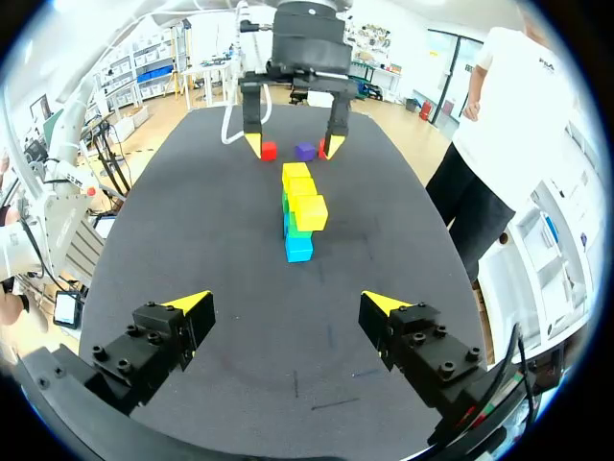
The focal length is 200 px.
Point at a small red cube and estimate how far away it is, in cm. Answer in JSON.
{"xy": [270, 148], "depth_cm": 39.8}
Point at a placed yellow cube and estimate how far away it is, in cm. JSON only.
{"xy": [299, 186], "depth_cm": 24.0}
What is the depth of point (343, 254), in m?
0.287
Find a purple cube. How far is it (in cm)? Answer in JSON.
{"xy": [305, 151], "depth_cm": 40.0}
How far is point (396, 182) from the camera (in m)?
0.408
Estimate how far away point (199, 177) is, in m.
0.369
